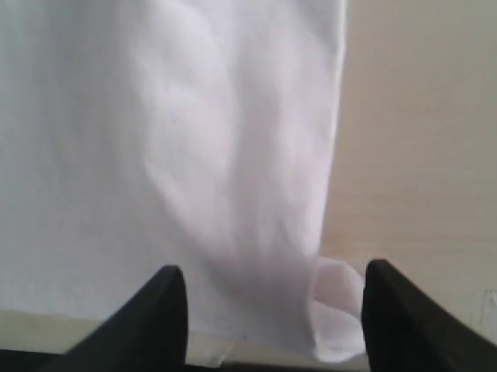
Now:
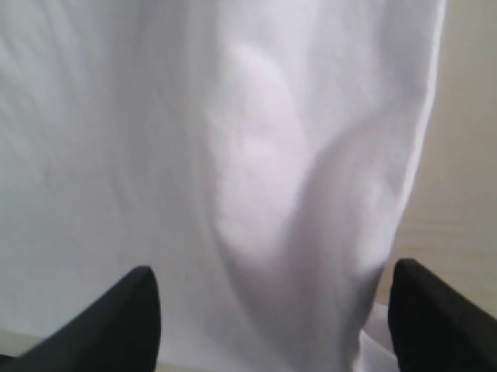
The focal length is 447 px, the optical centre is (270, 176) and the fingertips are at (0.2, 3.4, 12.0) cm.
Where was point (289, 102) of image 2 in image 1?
[216, 53]
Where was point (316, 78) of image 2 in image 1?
[239, 29]
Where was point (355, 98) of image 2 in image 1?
[276, 50]
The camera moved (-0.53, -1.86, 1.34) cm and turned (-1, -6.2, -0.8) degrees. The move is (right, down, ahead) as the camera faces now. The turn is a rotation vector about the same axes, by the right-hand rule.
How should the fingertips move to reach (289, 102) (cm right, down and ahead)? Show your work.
Same point in image 1: (216, 53)
Lens distortion: small
With the camera's turn undone = (216, 53) rotated by (1, 6.2, 0.8) degrees = (266, 45)
Parallax in y = 45 - 102 = -57 px
Pixels from centre = 45 - 176 = -131 px
Depth = (focal length * move down - pixels from centre * move ahead) / parallax = (447 * (-1.86) - (-131) * 1.34) / (-57) = (-831.42 - (-175.54)) / (-57) = -655.88 / (-57) = 11.5 cm
Right of the camera = (x - centre x) * depth / focal length = (289 - 270) * 11.5 / 447 = 0.5 cm
Down from the camera = (y - centre y) * depth / focal length = (102 - 176) * 11.5 / 447 = -1.9 cm
Offset = (right, down, depth) - fingertips = (0.5, -1.9, 11.5) - (0.2, 3.4, 12.0) = (0.3, -5.3, -0.5) cm
Would closing now pinch that exact spot? no
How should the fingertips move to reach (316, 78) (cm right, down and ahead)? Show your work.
Same point in image 1: (239, 29)
Lens distortion: small
With the camera's turn undone = (239, 29) rotated by (1, 6.2, 0.8) degrees = (290, 20)
Parallax in y = 20 - 78 = -58 px
Pixels from centre = 20 - 176 = -156 px
Depth = (focal length * move down - pixels from centre * move ahead) / parallax = (447 * (-1.86) - (-156) * 1.34) / (-58) = (-831.42 - (-209.04)) / (-58) = -622.38 / (-58) = 10.7 cm
Right of the camera = (x - centre x) * depth / focal length = (316 - 270) * 10.7 / 447 = 1.1 cm
Down from the camera = (y - centre y) * depth / focal length = (78 - 176) * 10.7 / 447 = -2.3 cm
Offset = (right, down, depth) - fingertips = (1.1, -2.3, 10.7) - (0.2, 3.4, 12.0) = (0.9, -5.7, -1.3) cm
Would closing now pinch that exact spot? no
